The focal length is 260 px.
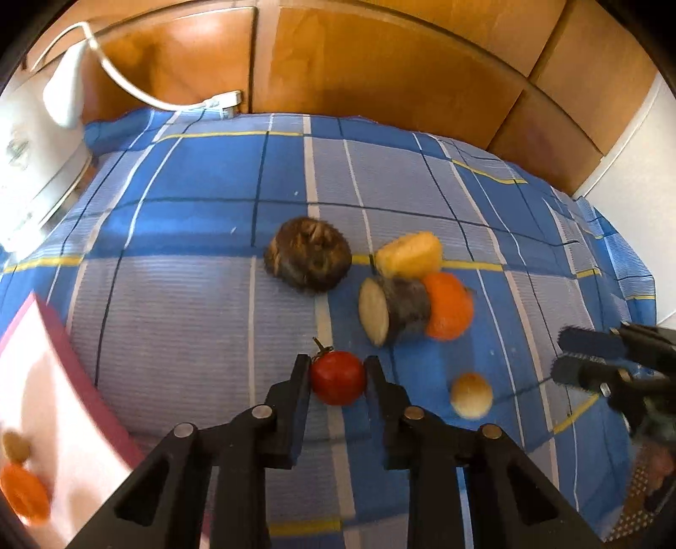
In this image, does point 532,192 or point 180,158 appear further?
point 532,192

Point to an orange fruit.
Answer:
(24, 492)

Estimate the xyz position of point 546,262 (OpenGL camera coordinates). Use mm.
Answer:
(245, 37, -228)

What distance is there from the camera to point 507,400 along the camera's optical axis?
0.466ft

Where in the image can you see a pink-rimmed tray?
[76,389]

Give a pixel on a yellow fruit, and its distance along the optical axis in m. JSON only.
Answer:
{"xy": [409, 254], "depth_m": 0.150}

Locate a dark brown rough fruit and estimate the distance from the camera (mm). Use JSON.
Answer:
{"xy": [309, 260], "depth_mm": 134}

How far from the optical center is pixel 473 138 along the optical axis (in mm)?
325

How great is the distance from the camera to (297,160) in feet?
0.675

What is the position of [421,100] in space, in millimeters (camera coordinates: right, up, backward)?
(117, 267, -269)

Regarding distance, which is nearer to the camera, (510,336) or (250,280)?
(250,280)

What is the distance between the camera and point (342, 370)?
107 millimetres

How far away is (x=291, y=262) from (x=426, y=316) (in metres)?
0.075

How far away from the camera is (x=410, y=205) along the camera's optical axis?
0.679 feet

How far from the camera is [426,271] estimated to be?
0.499 feet

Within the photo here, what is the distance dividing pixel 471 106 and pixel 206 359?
0.441m

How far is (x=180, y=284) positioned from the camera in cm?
13.1

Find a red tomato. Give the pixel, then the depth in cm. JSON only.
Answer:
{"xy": [338, 377], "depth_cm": 10.6}

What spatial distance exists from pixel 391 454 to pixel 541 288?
246 millimetres

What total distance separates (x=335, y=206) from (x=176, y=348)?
143 mm

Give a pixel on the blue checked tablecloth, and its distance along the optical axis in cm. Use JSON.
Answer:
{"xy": [203, 296], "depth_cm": 13.2}

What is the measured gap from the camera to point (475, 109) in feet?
0.905

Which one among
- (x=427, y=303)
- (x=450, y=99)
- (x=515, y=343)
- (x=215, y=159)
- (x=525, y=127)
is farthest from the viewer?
(x=525, y=127)
